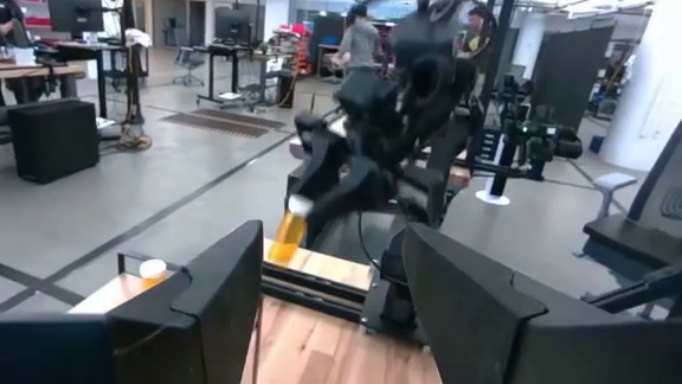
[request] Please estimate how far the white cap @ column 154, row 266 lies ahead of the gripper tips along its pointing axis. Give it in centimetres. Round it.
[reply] Depth-wise, along the approach, the white cap @ column 154, row 266 lies in front of the fingers by 26 centimetres.
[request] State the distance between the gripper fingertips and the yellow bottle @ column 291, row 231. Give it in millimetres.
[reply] Right now, the yellow bottle @ column 291, row 231 is 229 millimetres from the gripper tips.
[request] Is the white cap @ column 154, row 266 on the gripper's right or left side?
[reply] In this image, the white cap @ column 154, row 266 sits on the gripper's left.
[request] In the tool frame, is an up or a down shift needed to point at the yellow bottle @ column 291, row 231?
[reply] For pointing at the yellow bottle @ column 291, row 231, the required vertical shift in the gripper's frame is down.
